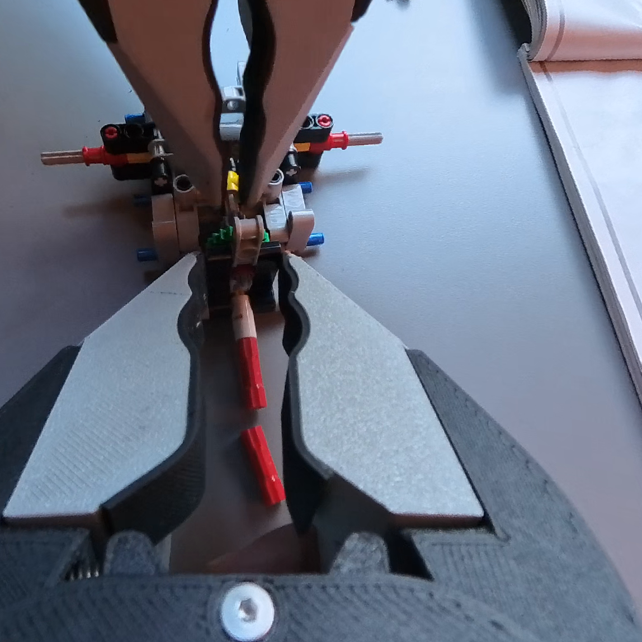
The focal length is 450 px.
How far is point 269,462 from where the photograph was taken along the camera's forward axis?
145 millimetres

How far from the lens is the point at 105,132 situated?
0.152m

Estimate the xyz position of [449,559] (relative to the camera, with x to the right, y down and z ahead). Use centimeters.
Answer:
(1.6, 3.1, 6.4)

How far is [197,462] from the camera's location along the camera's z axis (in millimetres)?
74

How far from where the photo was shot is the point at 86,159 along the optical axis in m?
0.156

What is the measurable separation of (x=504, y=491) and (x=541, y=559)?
0.033ft

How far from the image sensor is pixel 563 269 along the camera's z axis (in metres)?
0.198

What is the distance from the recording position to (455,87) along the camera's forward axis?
0.223 m

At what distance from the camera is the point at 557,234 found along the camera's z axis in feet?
0.664

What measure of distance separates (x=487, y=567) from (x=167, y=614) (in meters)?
0.041

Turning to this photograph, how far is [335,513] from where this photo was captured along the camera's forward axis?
7.2 centimetres

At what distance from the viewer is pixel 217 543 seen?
0.140 m

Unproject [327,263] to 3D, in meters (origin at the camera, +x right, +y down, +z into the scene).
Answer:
(0.000, -0.023, 0.180)

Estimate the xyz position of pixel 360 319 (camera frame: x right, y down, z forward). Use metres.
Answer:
(0.007, -0.001, 0.107)
